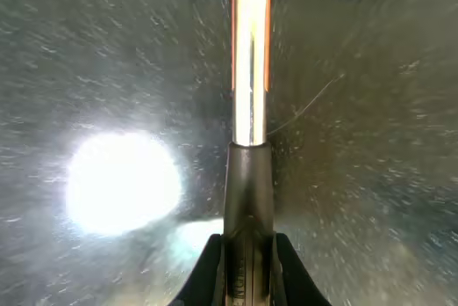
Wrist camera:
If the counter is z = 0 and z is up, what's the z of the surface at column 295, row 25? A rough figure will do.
0 mm.
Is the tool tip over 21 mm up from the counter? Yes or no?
Yes.
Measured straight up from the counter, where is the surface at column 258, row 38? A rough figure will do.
58 mm.
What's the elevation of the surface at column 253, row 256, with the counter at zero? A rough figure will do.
60 mm.
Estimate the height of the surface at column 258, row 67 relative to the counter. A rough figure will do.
57 mm.
